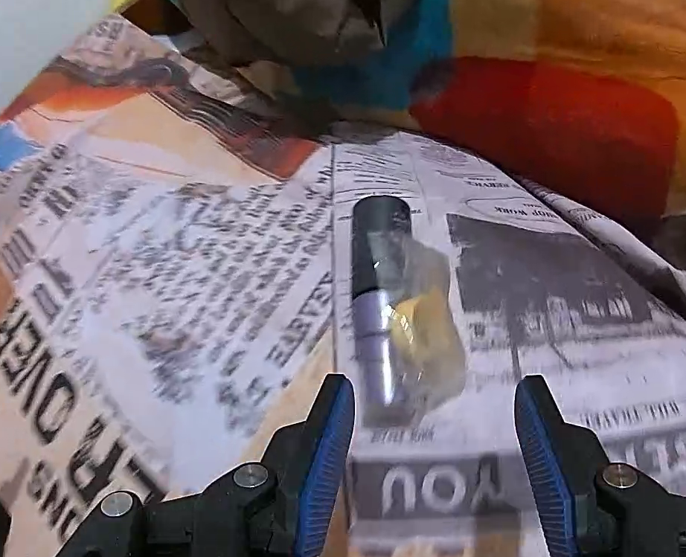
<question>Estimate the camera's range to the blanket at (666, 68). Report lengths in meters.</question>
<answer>Around 0.176 m</answer>
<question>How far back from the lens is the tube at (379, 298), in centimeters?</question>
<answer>Around 17.0 cm</answer>
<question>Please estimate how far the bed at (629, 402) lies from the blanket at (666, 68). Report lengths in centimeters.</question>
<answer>Around 17.3 cm</answer>
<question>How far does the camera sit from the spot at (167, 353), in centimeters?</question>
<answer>Around 20.6 cm</answer>
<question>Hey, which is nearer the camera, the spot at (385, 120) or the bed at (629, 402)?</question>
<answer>The bed at (629, 402)</answer>
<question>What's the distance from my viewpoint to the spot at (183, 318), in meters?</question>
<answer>Around 0.214 m</answer>
